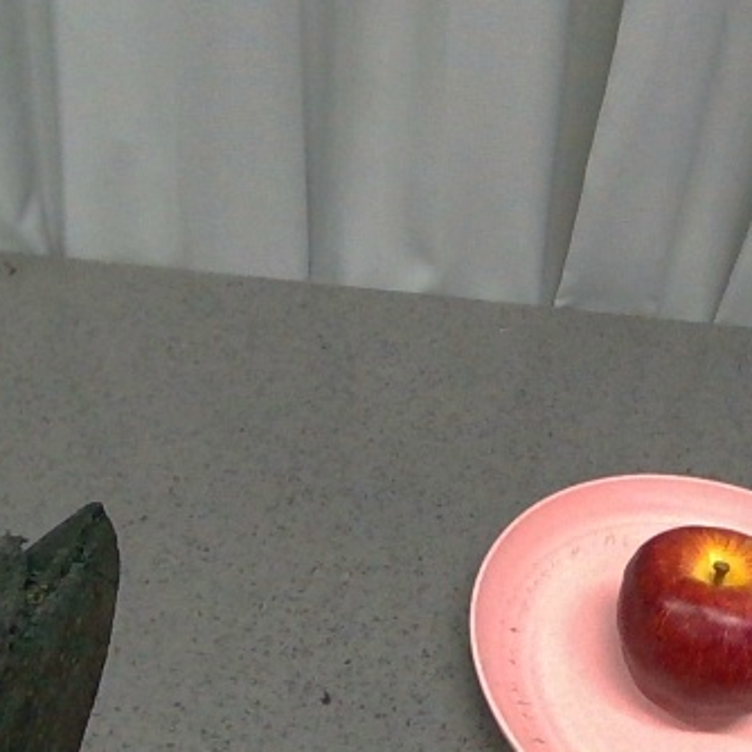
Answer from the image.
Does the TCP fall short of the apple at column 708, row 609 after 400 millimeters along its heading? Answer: no
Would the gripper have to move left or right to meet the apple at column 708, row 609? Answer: right
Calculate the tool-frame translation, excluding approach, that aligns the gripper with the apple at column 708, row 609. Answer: right: 117 millimeters; down: 202 millimeters
